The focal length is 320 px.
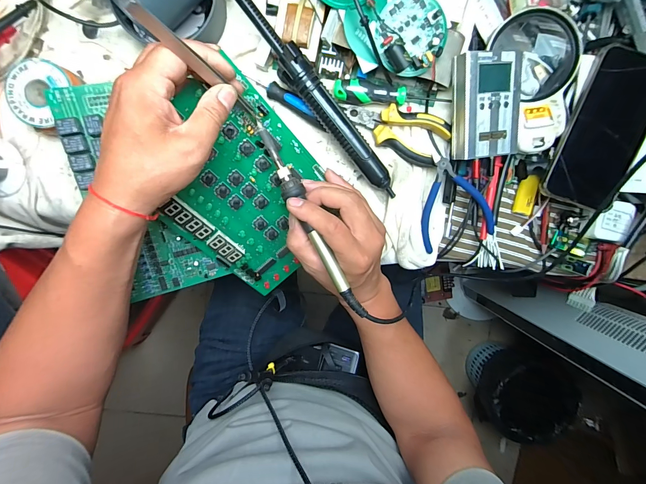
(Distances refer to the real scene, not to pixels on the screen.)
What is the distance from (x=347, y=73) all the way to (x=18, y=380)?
1.349 ft

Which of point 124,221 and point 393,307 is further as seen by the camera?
point 393,307

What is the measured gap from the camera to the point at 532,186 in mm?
392

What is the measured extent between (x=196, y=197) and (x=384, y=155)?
0.21 m

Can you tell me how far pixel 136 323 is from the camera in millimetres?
913

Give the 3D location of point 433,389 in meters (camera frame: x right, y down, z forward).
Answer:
(0.130, 0.173, 0.378)

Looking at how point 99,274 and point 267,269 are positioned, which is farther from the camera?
point 267,269

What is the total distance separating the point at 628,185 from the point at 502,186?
14.0cm

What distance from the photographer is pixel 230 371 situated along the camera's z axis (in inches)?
19.98

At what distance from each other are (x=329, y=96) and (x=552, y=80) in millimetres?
255

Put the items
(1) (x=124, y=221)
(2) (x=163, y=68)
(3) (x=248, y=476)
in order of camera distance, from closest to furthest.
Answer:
(2) (x=163, y=68)
(1) (x=124, y=221)
(3) (x=248, y=476)

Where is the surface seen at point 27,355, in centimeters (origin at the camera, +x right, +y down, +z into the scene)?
(-22.8, 8.7, 24.8)

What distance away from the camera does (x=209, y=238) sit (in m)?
0.35

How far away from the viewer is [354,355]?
1.437 feet

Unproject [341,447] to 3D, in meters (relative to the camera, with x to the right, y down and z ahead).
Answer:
(0.020, 0.217, 0.340)

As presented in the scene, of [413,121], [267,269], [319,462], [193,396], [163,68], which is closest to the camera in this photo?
[163,68]

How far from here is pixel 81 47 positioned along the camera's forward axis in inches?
14.13

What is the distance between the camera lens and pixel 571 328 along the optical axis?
666 mm

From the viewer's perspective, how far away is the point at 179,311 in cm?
110.3

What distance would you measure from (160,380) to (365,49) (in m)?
1.16

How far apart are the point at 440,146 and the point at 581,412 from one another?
1.38 metres

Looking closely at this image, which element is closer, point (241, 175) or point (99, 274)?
point (99, 274)

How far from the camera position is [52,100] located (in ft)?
1.04
